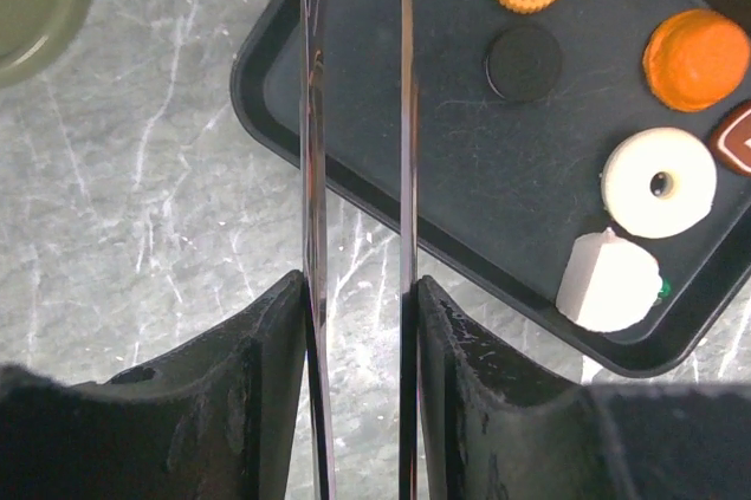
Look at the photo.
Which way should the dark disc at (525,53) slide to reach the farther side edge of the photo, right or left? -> left
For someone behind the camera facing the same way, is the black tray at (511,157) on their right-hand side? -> yes
